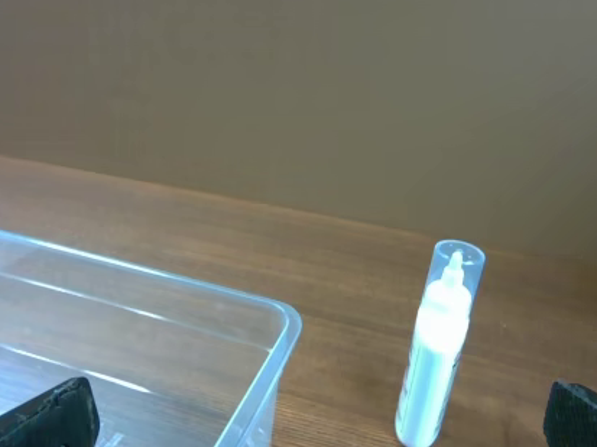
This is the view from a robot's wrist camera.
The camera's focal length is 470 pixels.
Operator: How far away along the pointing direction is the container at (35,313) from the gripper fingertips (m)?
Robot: 0.248 m
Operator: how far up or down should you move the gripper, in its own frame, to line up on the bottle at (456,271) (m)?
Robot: 0.062 m down
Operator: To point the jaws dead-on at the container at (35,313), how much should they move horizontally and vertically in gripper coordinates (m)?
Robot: 0.249 m left, 0.150 m down
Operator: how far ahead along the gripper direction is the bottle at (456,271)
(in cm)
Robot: 16.5 cm
